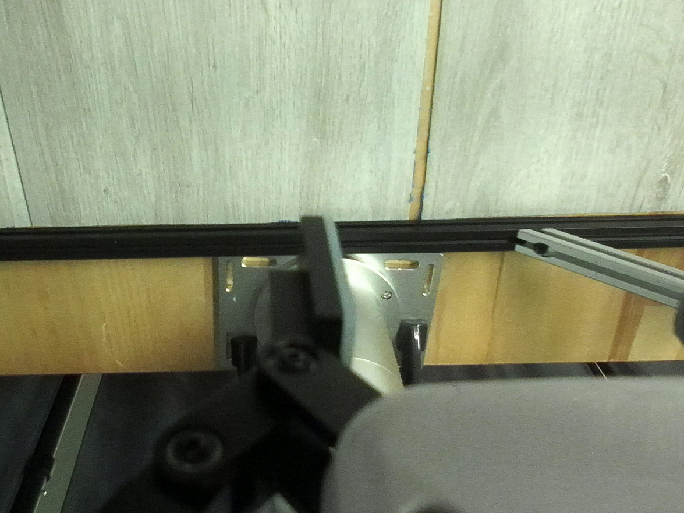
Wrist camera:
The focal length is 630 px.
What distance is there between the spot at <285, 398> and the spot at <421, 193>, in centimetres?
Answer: About 41.7 cm apart.
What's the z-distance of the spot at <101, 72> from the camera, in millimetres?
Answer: Approximately 427 mm.
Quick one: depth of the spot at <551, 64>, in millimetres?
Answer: 464 mm.
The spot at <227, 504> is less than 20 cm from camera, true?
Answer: Yes
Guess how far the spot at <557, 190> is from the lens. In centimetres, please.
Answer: The spot at <557, 190> sits about 51.6 cm away.
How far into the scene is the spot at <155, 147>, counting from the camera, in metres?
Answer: Its depth is about 0.460 m.
